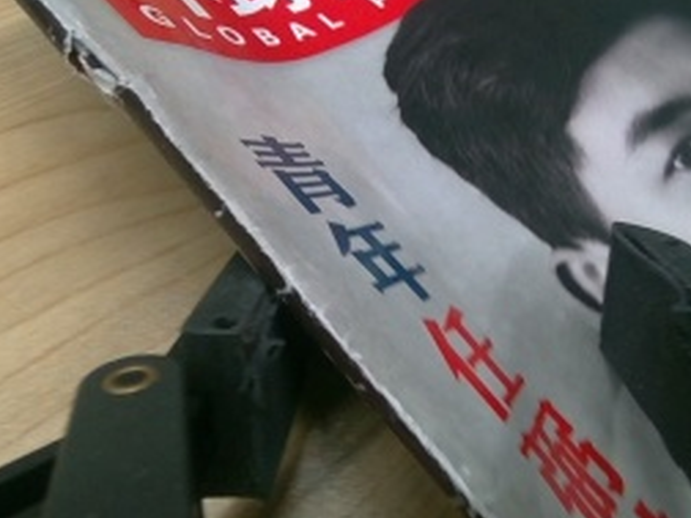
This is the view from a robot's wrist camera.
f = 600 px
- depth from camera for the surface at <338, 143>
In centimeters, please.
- 10.7 centimetres
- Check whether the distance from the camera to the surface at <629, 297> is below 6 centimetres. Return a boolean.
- false
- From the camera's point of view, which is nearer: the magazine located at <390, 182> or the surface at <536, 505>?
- the surface at <536, 505>
